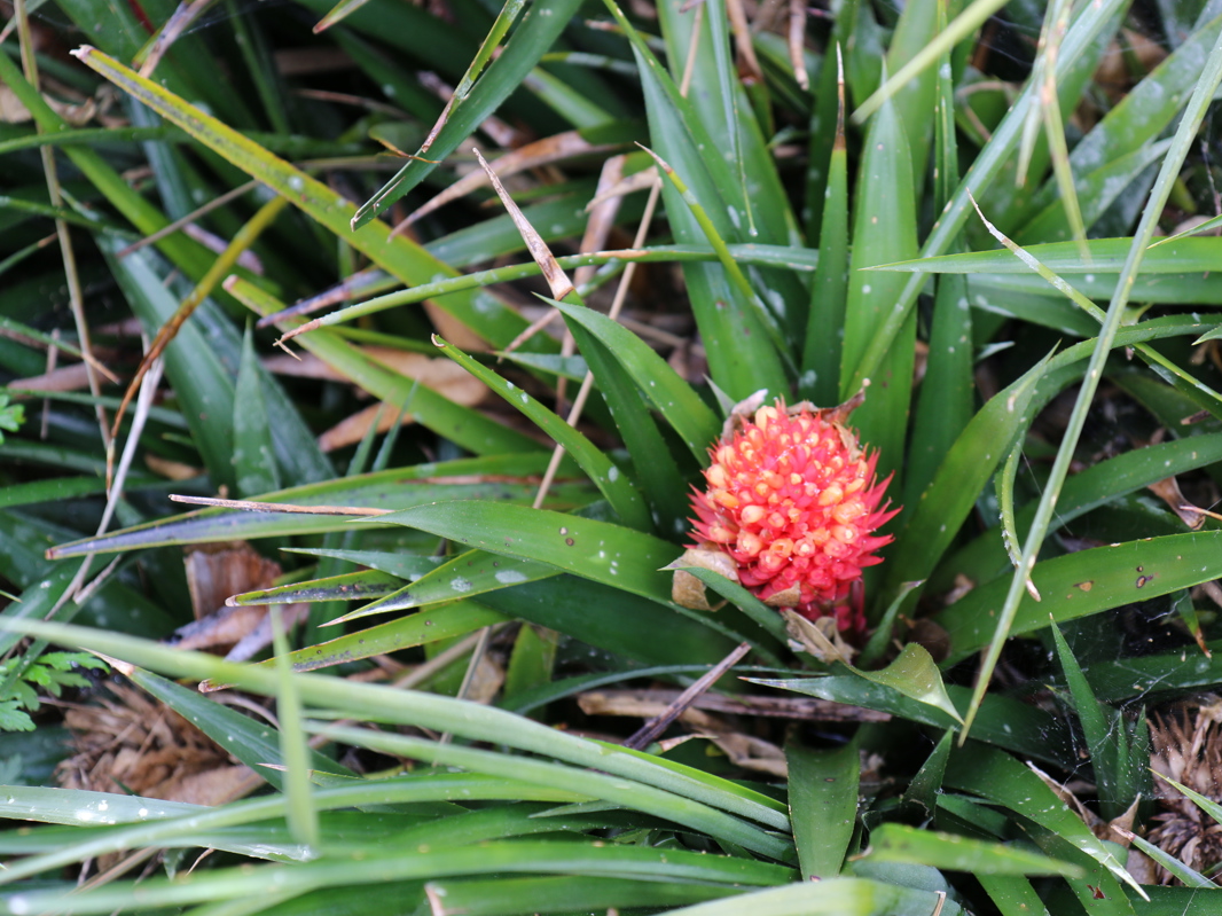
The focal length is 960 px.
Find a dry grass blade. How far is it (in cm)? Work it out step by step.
Position in the image: (194, 304)
Endpoints: (106, 475), (274, 197)
Span in pixels = sqrt((274 - 106)**2 + (475 - 197)**2) = 325 px
Physical span ~ 10.2 cm
Distance = focal length * physical span / span in pixels = 960 * 10.2 / 325 = 30.1 cm
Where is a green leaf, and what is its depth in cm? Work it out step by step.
Position in the image: (338, 494)
Endpoints: (54, 548), (582, 486)
Span in pixels = sqrt((582 - 54)**2 + (548 - 486)**2) = 532 px
Physical span ~ 14.7 cm
Distance = focal length * physical span / span in pixels = 960 * 14.7 / 532 = 26.5 cm
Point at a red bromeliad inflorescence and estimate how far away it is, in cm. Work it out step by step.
Position in the image: (793, 509)
Endpoints: (756, 410), (840, 631)
Span in pixels = sqrt((840 - 756)**2 + (631 - 410)**2) = 236 px
Physical span ~ 5.2 cm
Distance = focal length * physical span / span in pixels = 960 * 5.2 / 236 = 21.2 cm
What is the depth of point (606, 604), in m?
0.250
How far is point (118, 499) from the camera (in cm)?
30.0
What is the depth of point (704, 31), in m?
0.275
